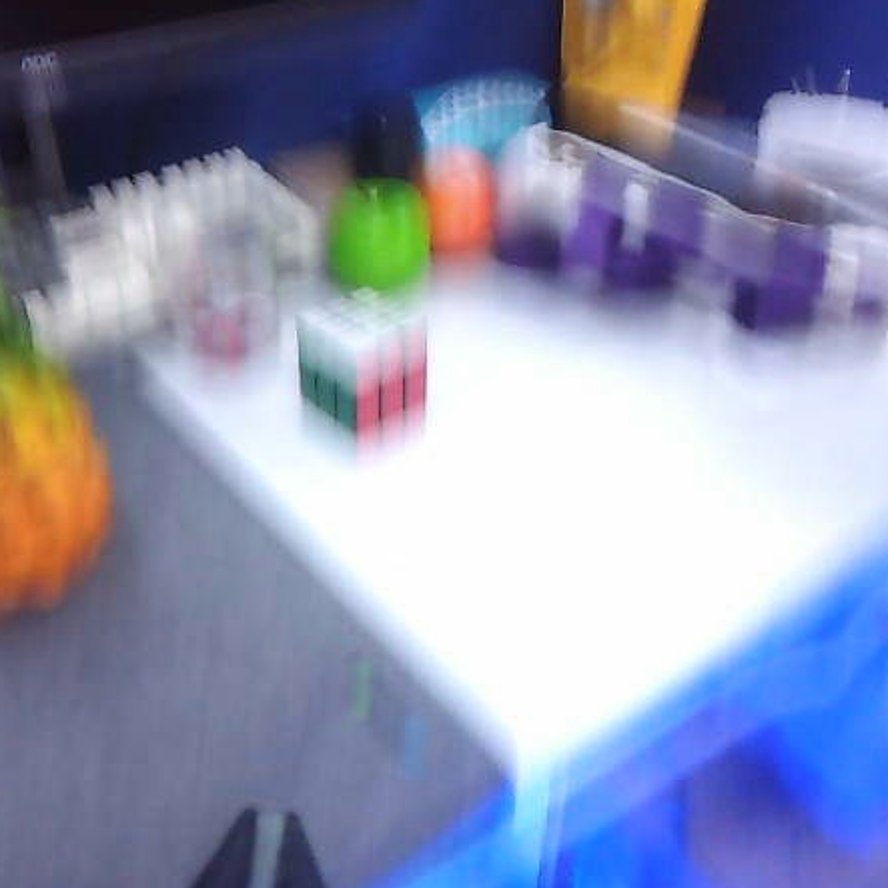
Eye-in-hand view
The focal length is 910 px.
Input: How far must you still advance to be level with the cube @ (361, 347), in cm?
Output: 41.7 cm
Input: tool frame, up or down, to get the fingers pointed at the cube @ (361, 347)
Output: down
